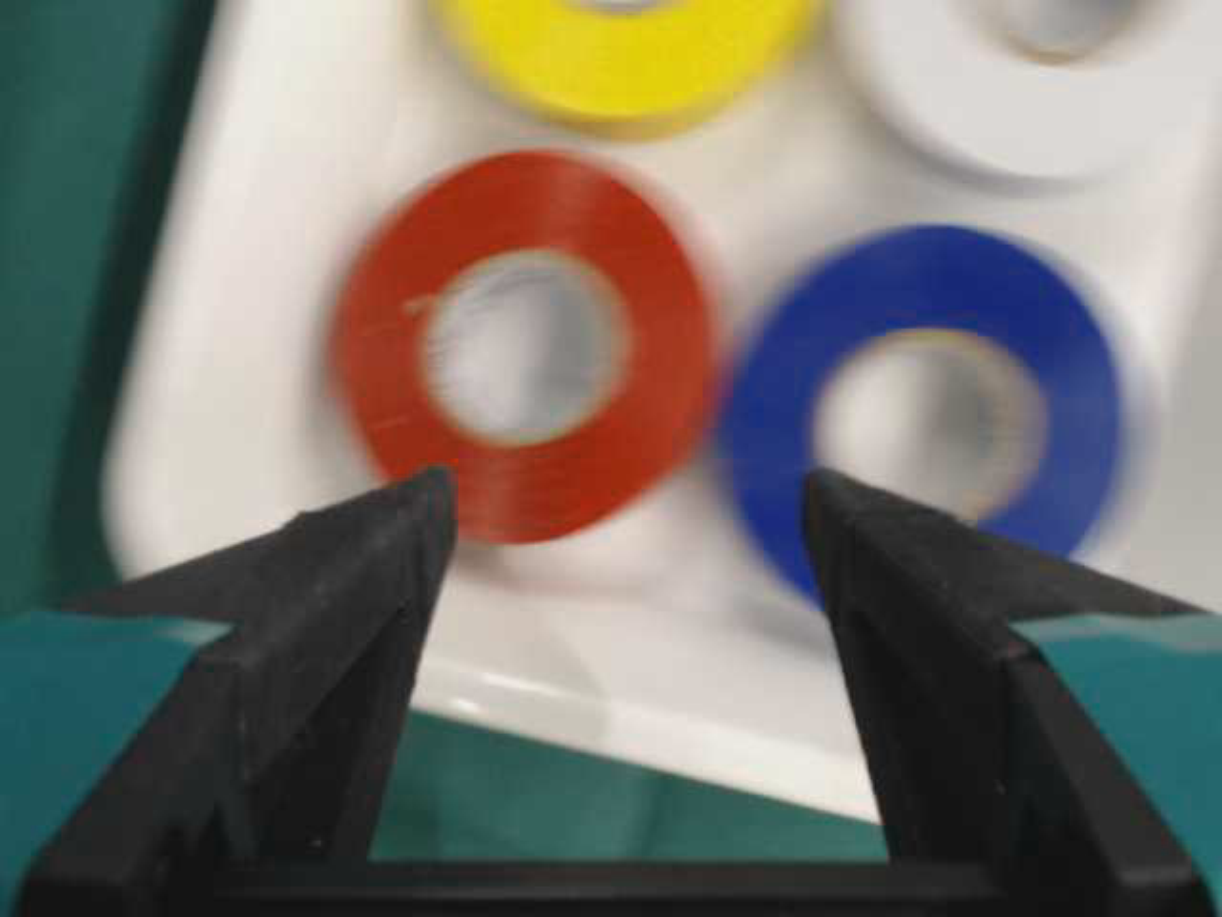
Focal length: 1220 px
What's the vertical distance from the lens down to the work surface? roughly 244 mm
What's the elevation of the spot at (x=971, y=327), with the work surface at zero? roughly 18 mm
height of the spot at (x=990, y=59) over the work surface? roughly 17 mm
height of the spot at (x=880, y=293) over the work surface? roughly 18 mm
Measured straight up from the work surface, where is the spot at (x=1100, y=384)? roughly 18 mm
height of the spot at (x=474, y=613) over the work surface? roughly 16 mm
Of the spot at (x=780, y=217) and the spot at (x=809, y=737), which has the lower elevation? the spot at (x=780, y=217)
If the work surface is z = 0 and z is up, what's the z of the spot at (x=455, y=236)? roughly 16 mm
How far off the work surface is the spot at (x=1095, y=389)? roughly 18 mm
